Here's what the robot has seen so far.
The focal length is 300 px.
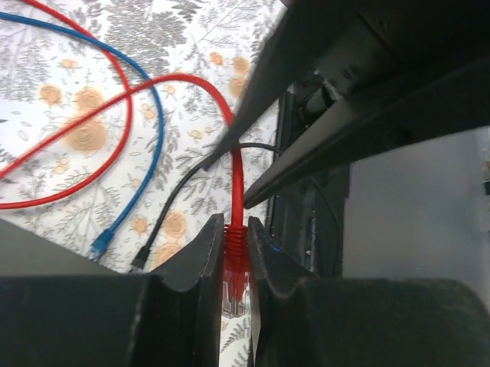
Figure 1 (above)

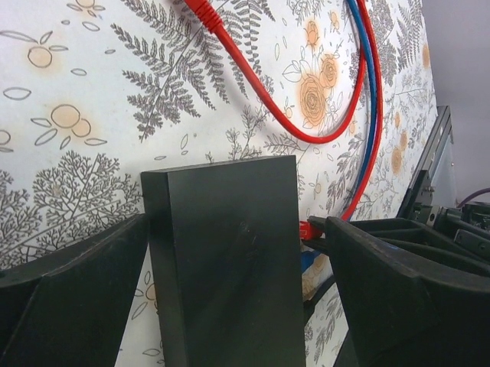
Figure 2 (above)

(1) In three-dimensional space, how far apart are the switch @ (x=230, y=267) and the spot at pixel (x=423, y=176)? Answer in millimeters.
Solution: 457 millimeters
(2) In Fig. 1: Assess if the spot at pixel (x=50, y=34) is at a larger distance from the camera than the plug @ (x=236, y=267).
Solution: yes
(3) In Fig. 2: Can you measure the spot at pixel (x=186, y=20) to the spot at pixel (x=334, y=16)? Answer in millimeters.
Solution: 177 millimeters
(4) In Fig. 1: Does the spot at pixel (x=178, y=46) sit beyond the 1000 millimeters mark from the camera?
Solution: no
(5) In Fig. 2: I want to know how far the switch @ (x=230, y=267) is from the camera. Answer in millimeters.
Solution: 159 millimeters
